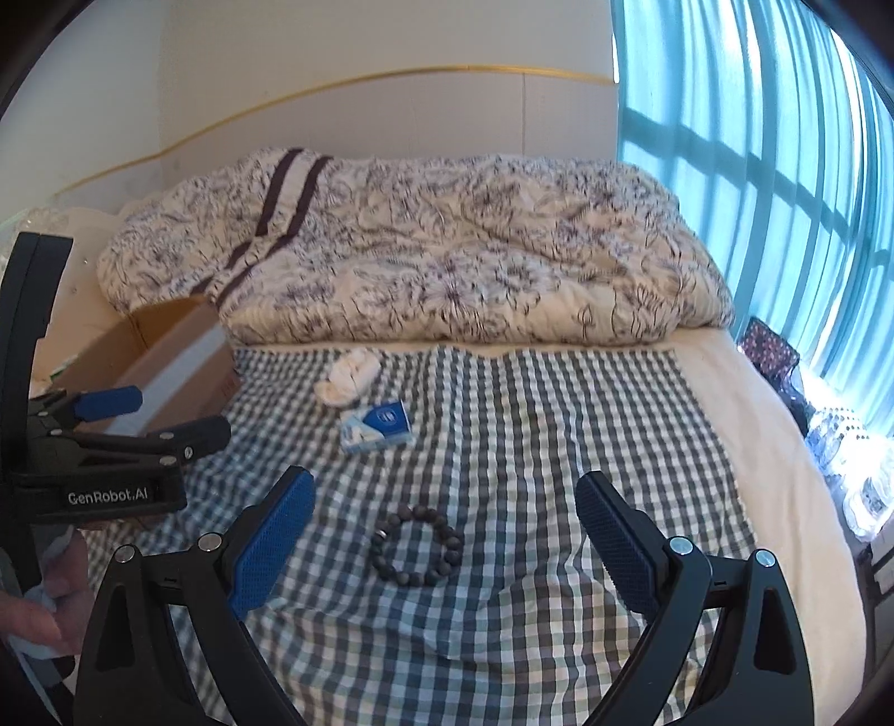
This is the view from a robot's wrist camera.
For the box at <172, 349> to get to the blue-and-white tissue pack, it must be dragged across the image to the right.
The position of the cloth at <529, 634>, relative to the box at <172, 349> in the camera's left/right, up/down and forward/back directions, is 362 millimetres right, 211 millimetres down and 106 millimetres back.
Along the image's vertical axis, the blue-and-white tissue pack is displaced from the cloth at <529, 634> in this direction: up.
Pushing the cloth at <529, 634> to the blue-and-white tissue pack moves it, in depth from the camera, farther
